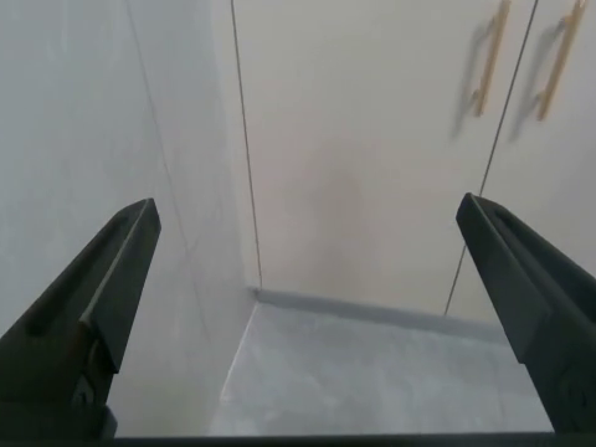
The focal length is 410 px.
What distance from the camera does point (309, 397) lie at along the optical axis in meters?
0.829

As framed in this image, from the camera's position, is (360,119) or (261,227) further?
(261,227)

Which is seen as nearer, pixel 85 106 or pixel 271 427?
pixel 85 106

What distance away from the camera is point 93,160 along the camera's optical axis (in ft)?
1.318

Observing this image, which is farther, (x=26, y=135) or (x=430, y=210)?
(x=430, y=210)

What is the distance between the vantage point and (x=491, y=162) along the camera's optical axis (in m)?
0.626

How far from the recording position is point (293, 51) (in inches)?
23.24

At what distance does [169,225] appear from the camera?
1.799 ft

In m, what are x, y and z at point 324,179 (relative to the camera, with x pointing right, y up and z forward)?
(0.045, 0.077, 0.707)

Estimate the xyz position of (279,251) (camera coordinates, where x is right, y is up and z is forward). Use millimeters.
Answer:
(-38, -57, 832)

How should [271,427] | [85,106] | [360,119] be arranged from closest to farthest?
[85,106], [360,119], [271,427]

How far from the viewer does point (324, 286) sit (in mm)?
862

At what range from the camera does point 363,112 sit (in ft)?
2.038

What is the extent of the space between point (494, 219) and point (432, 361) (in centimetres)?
85.4

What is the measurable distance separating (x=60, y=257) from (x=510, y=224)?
0.390m

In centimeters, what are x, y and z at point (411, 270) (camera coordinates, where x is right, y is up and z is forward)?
(21.7, -8.9, 78.6)

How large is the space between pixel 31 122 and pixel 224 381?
0.664 metres

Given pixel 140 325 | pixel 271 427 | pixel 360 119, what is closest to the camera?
pixel 140 325

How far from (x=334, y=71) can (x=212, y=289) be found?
417mm

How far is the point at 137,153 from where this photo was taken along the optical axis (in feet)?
1.521

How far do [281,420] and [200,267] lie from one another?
366mm

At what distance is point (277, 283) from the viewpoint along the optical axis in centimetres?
89.3

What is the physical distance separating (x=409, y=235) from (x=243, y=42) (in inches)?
16.77
